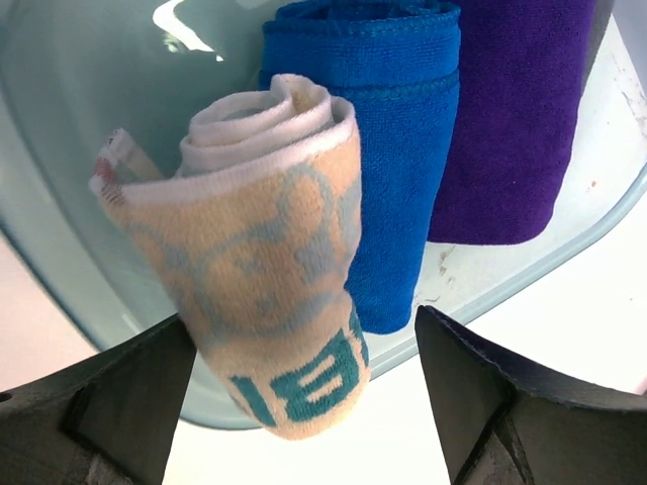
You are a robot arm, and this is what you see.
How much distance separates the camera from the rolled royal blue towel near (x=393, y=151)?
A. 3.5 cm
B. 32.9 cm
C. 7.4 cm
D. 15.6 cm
D.
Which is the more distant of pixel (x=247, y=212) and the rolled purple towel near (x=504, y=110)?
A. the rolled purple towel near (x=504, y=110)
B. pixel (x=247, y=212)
A.
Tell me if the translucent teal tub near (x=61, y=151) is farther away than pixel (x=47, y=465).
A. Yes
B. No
A.
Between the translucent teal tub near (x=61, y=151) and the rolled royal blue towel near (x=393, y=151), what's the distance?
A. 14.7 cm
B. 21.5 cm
A.
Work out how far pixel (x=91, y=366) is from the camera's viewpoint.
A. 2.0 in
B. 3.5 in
B.
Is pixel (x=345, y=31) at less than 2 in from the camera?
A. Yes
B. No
B.
